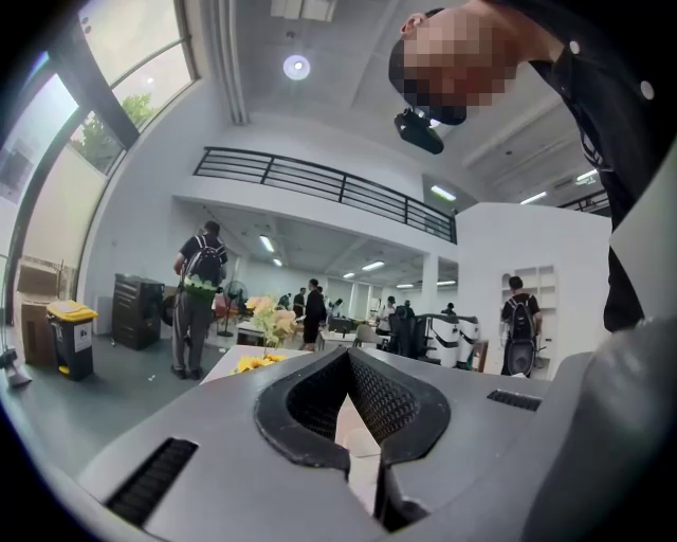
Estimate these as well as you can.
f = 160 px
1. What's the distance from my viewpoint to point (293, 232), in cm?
Roughly 375.8 cm
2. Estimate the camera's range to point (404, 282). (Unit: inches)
Roughly 278.8 in
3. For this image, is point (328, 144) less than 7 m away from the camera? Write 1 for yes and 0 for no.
1
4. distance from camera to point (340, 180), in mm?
Roughly 3011 mm
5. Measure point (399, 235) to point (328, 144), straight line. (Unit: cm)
Roughly 264.4 cm
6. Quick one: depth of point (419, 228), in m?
Roughly 3.522 m
